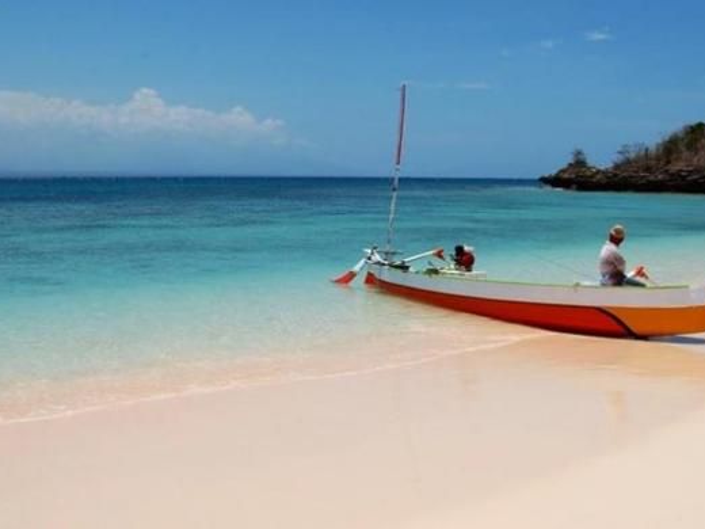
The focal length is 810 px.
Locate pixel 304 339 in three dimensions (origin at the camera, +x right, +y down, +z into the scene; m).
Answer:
(-0.63, 0.99, 10.67)

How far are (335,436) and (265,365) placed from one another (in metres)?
2.92

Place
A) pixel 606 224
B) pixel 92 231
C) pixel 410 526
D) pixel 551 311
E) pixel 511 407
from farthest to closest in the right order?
pixel 606 224 → pixel 92 231 → pixel 551 311 → pixel 511 407 → pixel 410 526

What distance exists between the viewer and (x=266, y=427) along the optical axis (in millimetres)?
6696

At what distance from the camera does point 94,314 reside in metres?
12.5

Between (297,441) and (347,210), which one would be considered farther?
(347,210)

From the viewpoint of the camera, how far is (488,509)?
4806mm

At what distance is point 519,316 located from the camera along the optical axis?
37.9 feet

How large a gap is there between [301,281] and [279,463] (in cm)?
1051

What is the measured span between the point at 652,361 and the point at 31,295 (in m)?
10.4

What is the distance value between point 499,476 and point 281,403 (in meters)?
2.68

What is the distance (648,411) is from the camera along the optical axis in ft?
22.3

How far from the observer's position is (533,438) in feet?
20.2

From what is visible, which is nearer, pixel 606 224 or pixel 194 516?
pixel 194 516

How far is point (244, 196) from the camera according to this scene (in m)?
70.0

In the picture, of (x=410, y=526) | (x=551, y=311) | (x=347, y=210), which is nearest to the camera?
(x=410, y=526)

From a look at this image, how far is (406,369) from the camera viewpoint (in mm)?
8873

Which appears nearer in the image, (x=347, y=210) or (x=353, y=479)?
(x=353, y=479)

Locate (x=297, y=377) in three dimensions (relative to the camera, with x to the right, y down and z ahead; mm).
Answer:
(-576, 1194, 8540)

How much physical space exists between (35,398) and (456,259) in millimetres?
7856

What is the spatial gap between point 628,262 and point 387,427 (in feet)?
50.1

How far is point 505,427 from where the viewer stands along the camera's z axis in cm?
647

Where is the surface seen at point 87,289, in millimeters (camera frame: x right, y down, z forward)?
(-4849, 460, 15000)
